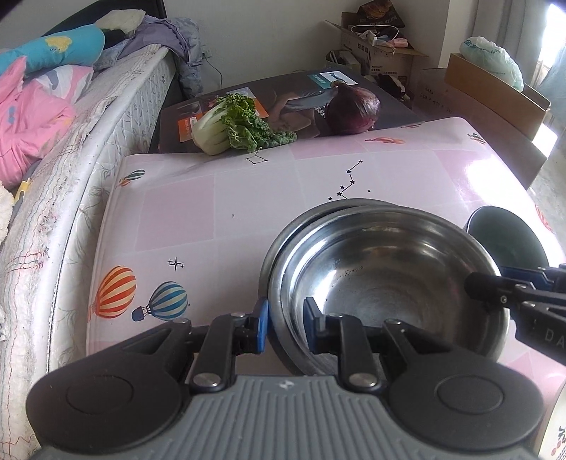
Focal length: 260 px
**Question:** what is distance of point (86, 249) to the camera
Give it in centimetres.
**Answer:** ~36.4cm

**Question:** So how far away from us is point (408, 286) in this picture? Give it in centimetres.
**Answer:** ~18.5cm

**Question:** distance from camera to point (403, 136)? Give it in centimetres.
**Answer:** ~37.1cm

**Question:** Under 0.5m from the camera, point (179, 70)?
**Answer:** no

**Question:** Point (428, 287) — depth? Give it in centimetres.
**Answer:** ~17.9cm

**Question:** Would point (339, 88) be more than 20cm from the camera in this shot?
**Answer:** yes

